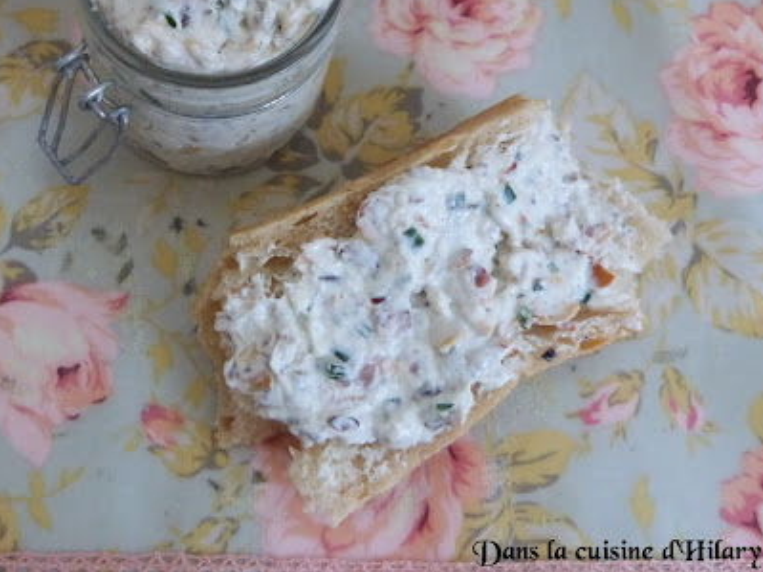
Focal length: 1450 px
From pixel x=760, y=433, how far is the baguette at x=335, y=217? Measure in centimetres. Digits only.
Answer: 13
does the camera sit more than 20 cm from the baguette at x=335, y=217
Yes or no?
Answer: Yes
distance camera the white cheese spread at x=427, y=293
Measure in centimetres. Digits only.
Answer: 36
Work out how far the jar filled with spread at x=270, y=23 is from the white cheese spread at x=427, y=293. Measure in centimetres. Digits only.
Answer: 8
From where this photo was taken, how far away is the metal wire clasp at x=87, y=104? Measure in centimetres. Digits only.
Answer: 37
Along the viewing direction, how far away is the jar filled with spread at x=270, y=23? Measure in centimetres. Digits only.
Answer: 35
